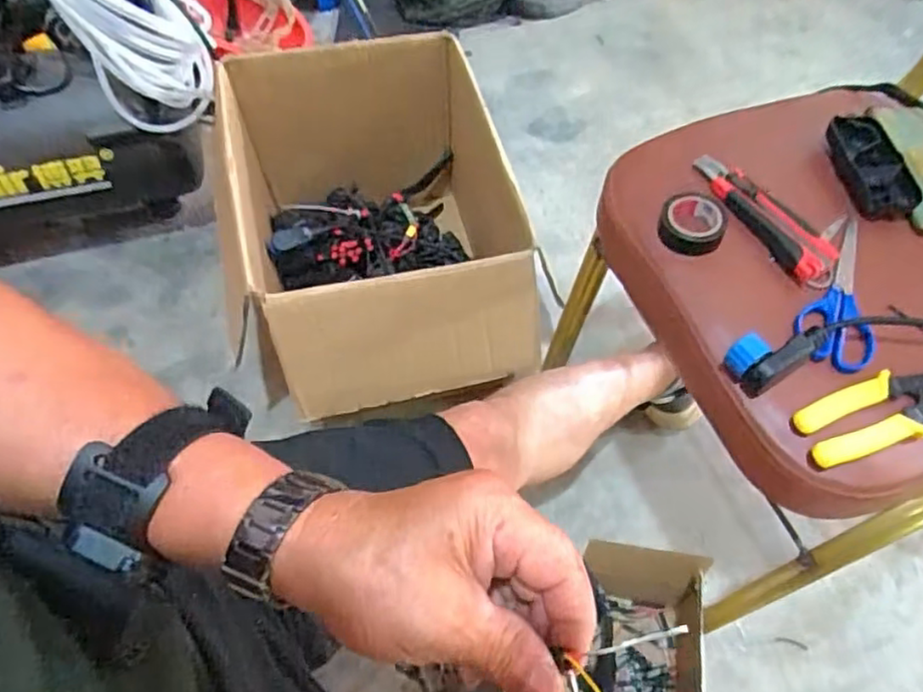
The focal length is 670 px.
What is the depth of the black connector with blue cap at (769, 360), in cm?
49.8
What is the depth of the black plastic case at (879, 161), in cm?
60.9
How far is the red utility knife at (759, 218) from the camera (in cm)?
56.4
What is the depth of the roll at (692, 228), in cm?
55.3
